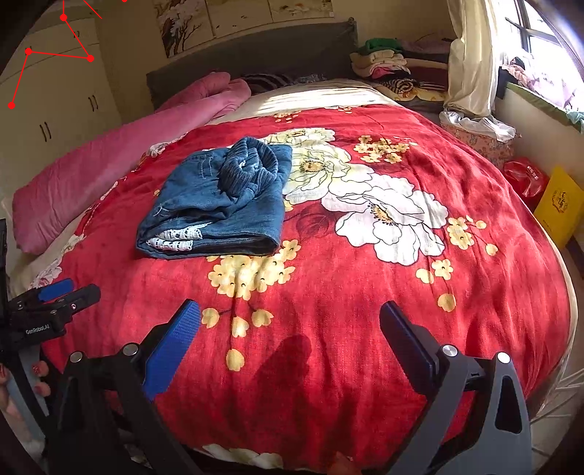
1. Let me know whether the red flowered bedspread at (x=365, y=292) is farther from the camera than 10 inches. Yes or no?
no
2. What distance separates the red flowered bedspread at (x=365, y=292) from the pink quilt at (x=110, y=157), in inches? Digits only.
32.9
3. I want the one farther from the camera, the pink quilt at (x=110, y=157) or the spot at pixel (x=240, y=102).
spot at pixel (x=240, y=102)
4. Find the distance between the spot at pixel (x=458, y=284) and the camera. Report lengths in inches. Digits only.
6.0
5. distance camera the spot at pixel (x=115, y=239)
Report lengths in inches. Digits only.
11.7
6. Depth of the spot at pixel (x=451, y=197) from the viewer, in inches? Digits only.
8.9
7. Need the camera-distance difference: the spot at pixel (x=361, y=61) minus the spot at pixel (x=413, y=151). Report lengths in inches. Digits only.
39.9
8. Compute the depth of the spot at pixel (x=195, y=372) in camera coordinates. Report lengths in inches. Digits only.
5.8
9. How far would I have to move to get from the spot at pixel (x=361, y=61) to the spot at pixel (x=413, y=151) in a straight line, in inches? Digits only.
66.8
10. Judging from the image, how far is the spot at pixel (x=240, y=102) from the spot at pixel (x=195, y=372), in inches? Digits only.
51.3
